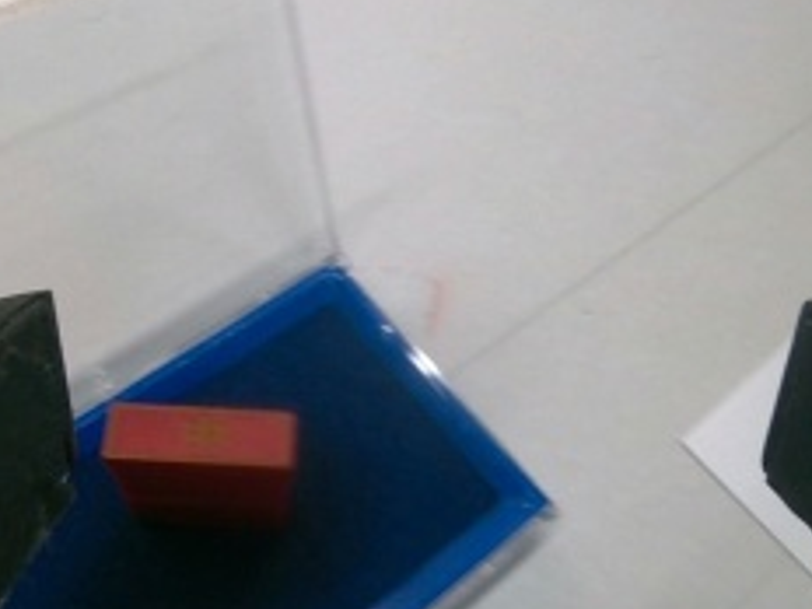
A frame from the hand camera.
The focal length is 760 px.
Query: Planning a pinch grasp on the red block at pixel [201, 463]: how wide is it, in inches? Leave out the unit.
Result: 1.4
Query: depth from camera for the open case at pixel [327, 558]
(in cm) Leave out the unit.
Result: 16.8
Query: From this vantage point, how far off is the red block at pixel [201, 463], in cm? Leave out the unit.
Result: 14.4
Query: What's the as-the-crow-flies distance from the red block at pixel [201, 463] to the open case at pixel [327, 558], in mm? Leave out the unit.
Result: 40
